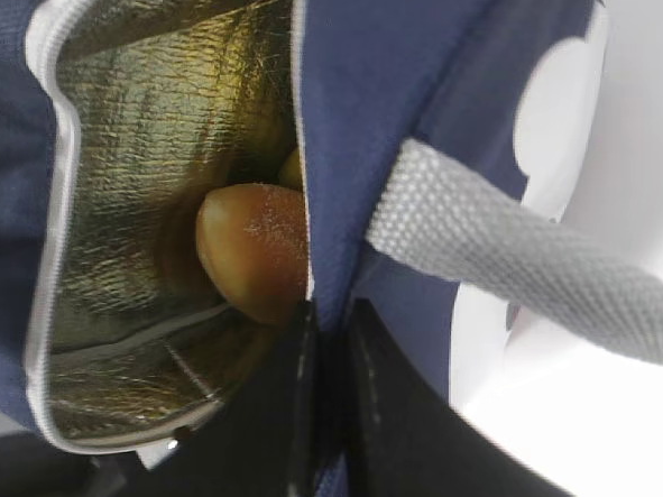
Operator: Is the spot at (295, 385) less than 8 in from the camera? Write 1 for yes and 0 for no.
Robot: 1
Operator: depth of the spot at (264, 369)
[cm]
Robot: 8.9
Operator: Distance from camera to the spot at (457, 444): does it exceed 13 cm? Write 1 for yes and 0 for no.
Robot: 0
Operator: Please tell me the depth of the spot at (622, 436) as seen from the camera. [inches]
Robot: 11.3
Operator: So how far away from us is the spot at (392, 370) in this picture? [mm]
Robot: 88
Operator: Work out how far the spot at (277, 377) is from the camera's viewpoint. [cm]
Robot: 8.7
